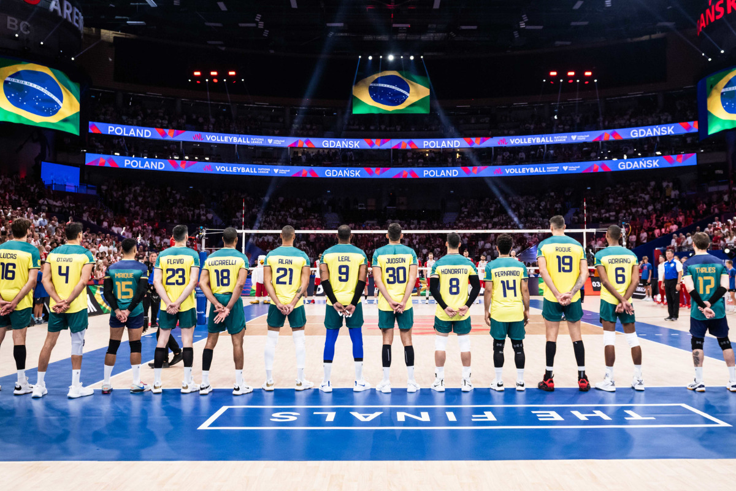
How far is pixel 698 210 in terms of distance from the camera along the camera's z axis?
30.4 meters

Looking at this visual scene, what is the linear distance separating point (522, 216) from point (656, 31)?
13.7 metres

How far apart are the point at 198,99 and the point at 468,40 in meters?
18.7

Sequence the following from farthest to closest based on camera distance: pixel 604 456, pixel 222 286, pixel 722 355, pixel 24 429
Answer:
pixel 722 355 > pixel 222 286 > pixel 24 429 > pixel 604 456

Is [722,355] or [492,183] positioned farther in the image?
[492,183]

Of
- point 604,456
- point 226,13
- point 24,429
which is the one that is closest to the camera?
point 604,456

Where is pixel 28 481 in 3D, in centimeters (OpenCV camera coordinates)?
(-250, 173, 407)

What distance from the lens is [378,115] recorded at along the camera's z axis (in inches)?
1665

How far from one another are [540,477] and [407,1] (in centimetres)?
2700

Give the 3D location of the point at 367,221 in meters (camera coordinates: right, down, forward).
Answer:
(-0.06, -1.62, 38.00)

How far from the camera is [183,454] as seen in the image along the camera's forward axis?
15.2 ft

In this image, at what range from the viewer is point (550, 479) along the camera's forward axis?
406cm

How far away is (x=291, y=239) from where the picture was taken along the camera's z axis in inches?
279

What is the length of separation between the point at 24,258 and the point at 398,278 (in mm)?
4661

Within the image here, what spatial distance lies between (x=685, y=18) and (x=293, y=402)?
35.3 m

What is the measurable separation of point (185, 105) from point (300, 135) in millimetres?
8784

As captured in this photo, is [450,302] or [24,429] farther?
[450,302]

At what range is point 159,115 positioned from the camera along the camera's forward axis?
37.2m

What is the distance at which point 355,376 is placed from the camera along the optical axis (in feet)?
23.8

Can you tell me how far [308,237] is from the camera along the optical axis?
35719 mm

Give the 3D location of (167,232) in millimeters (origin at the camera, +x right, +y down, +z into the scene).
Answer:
(-12335, -810, 34000)

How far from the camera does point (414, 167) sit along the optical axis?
3766 centimetres

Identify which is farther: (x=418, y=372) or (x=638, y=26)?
(x=638, y=26)
